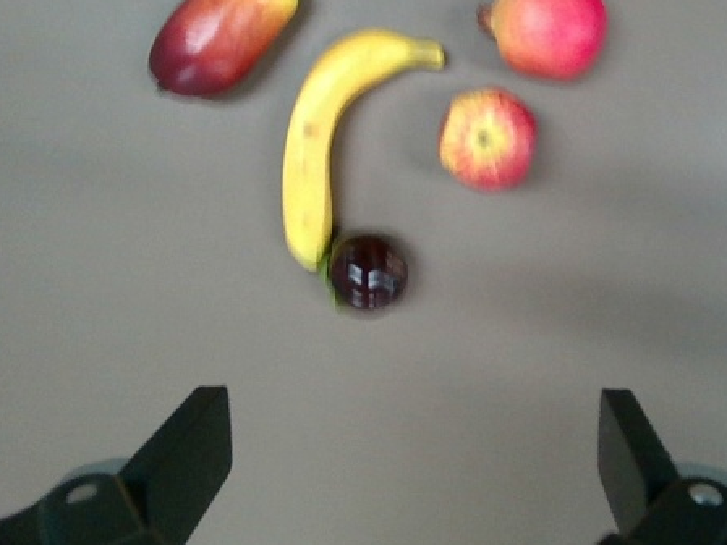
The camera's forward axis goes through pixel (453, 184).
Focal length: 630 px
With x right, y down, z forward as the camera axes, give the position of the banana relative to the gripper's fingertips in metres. (-0.084, -0.092, 0.289)
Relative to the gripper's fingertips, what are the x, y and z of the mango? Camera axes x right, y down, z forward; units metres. (-0.150, -0.170, 0.265)
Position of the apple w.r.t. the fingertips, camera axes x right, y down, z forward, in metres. (0.033, -0.094, 0.253)
